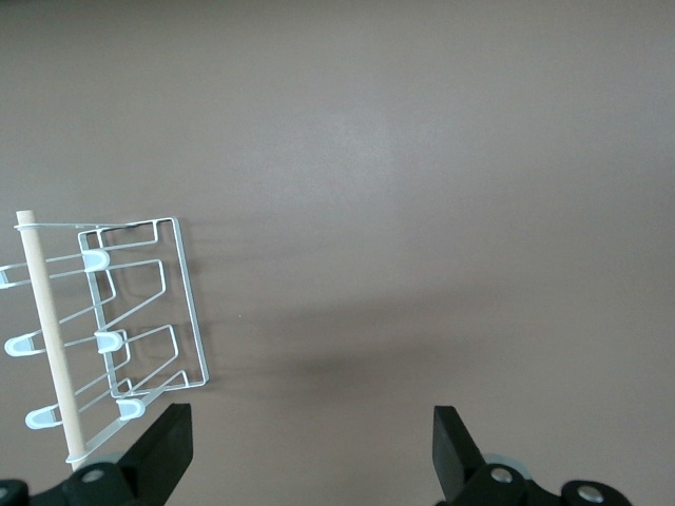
Tell me: the spot at pixel [400, 366] or the spot at pixel [103, 465], which is nearer the camera? Return JSON.

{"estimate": "spot at pixel [103, 465]"}

Say how far the spot at pixel [542, 221] is from the spot at pixel [499, 221]. Give it in m. Return JSON.

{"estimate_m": 0.054}

Less than 0.7 metres between the lens and the spot at pixel [155, 410]? Return JSON.

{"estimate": true}

Estimate the camera's range to the spot at pixel [273, 141]. Give it in m. Return JSON.

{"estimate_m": 0.514}

